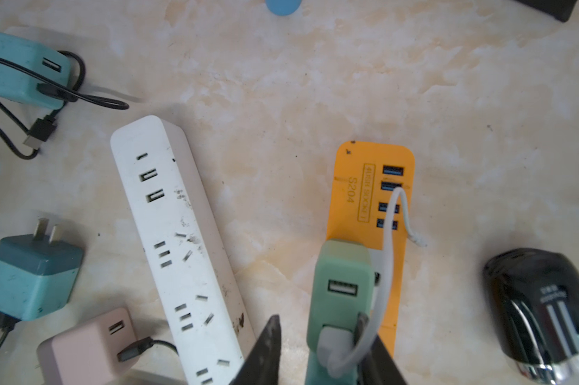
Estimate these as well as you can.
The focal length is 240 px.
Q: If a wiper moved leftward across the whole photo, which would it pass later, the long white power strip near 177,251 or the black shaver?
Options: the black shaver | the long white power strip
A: the long white power strip
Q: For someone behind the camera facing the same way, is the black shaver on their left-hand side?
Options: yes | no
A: no
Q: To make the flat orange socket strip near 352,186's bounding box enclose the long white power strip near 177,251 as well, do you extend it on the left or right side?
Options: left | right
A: left
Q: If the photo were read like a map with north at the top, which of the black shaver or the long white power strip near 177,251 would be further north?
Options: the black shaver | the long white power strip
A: the long white power strip
